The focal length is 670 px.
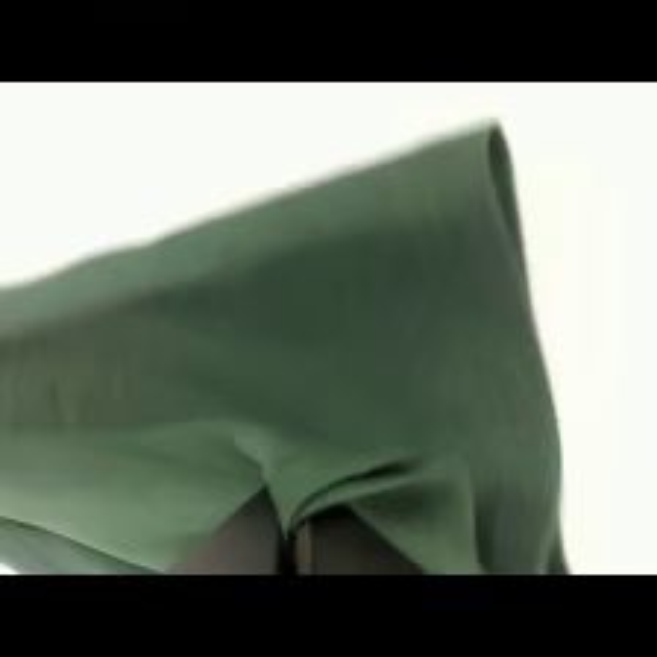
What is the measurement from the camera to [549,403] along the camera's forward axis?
0.189 m

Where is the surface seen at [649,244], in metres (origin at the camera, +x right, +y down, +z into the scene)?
(0.089, -0.029, 0.164)

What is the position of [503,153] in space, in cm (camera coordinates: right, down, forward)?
(5.7, -5.5, 17.7)

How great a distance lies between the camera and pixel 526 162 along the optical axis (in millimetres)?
175

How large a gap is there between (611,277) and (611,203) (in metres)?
0.018

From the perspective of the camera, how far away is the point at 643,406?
0.175m

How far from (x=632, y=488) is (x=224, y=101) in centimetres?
17.5

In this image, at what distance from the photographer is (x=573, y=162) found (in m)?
0.168

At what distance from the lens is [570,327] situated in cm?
18.0

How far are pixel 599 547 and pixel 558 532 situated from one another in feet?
0.037

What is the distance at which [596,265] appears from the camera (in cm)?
17.2

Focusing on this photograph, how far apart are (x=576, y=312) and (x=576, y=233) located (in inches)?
0.82

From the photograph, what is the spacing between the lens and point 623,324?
0.172 metres

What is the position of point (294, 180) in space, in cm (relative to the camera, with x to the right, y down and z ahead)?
(0.3, -6.1, 22.0)

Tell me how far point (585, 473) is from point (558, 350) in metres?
0.036

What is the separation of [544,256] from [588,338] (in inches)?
0.97

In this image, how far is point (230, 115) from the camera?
22.9cm

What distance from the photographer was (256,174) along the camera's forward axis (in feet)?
0.751
